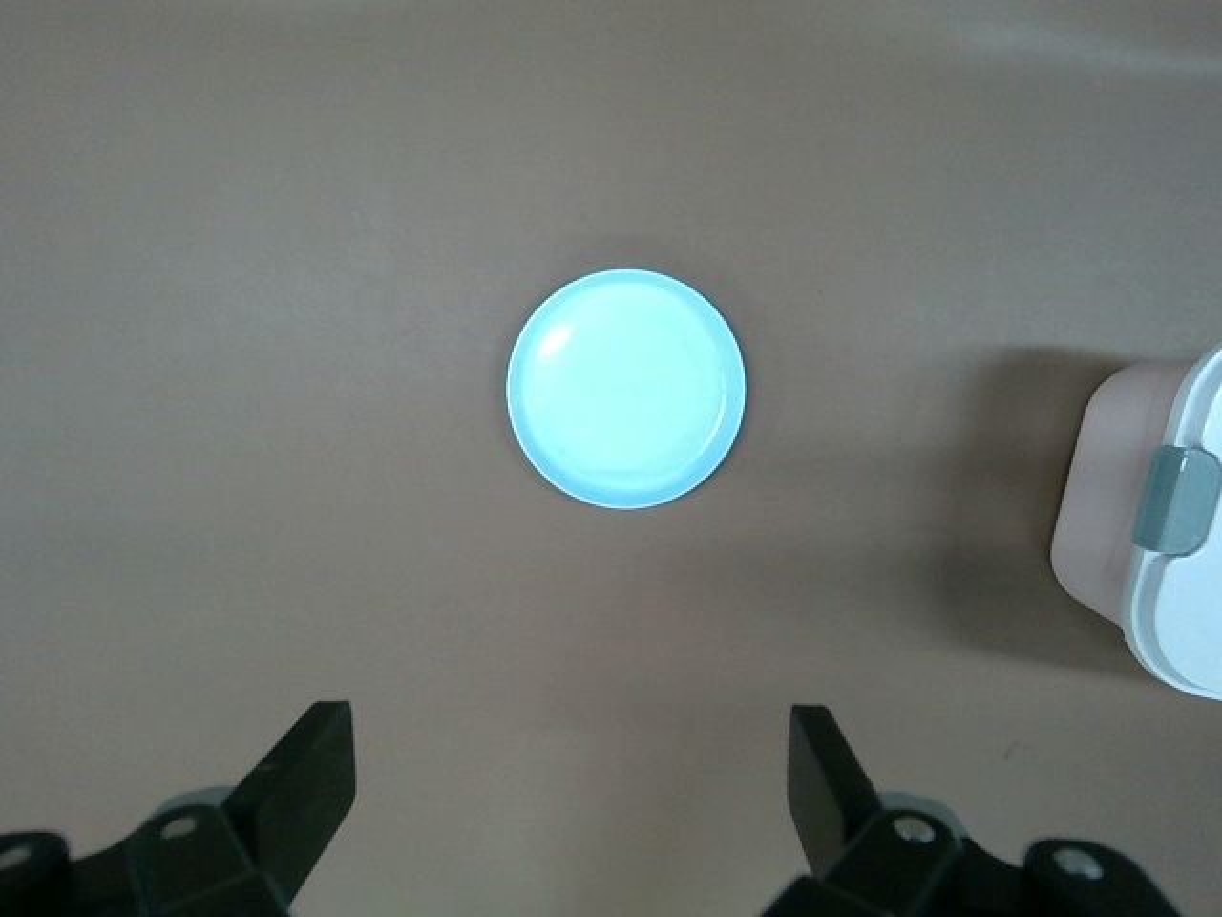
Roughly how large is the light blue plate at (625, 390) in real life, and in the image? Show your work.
Physical span ≈ 18.5 cm
Edges: (625, 270), (625, 507)
Span in the image = 507 − 270 = 237 px
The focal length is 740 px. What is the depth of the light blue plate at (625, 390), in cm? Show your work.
Distance from the camera = focal length × physical span ÷ span in the image = 740 × 18.5 ÷ 237 = 57.8 cm
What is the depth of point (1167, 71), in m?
0.560
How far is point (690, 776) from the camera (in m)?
0.635
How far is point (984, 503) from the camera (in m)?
0.603
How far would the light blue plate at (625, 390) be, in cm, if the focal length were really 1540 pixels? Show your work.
Distance from the camera = focal length × physical span ÷ span in the image = 1540 × 18.5 ÷ 237 = 120.2 cm
